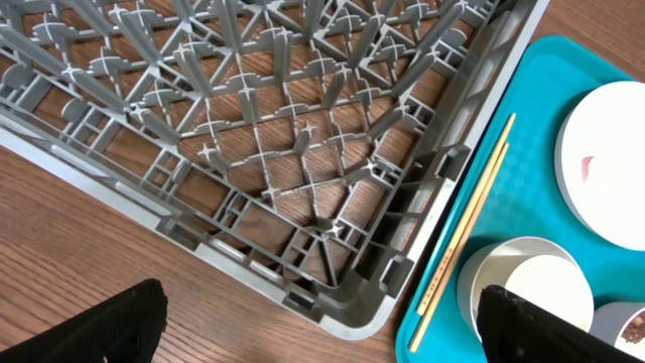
**Question:** What lateral correction lines the TCP up with the grey dish rack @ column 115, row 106?
**Answer:** 7.0 inches to the left

**Question:** Please report the distance between the fingertips and the big teal serving tray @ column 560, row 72.
**Answer:** 16.8 inches

**Question:** vertical distance from gripper axis to the grey dish rack (tool frame)?
**Answer:** 0.3 inches up

**Question:** Robot, how far forward along the gripper's pointing direction is the grey dish rack from your fingertips?
**Answer:** 8.1 inches

